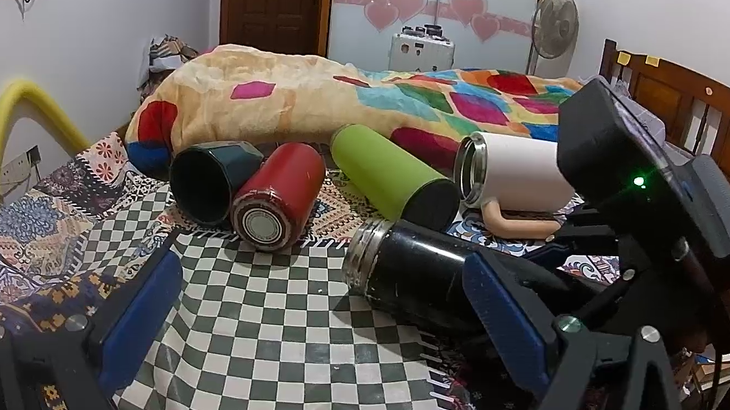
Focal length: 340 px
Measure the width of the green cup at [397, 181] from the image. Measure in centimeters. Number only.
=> 6.1
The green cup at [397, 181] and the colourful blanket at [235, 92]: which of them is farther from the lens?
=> colourful blanket
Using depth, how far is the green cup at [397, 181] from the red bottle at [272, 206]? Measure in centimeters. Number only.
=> 11.2
